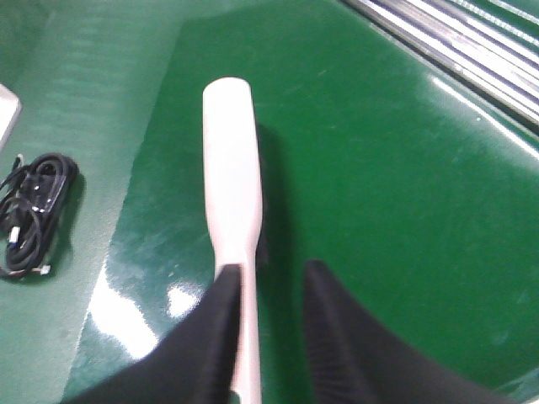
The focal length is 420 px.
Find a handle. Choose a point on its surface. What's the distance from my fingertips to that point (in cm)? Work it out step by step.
Where the fingertips would meet: pixel (270, 291), depth ≈ 12.0 cm
Handle: pixel (232, 188), depth ≈ 27.1 cm
Forward = object depth - fingertip depth = 27.1 - 12.0 = 15.1 cm
Right of the fingertips ≈ -2.4 cm
Down from the fingertips ≈ -2.9 cm
Distance = √(forward² + right² + down²) = √(15.1² + (-2.4)² + (-2.9)²) = 15.6 cm
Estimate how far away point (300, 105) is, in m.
0.387
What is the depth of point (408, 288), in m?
0.288
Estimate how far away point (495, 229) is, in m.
0.307
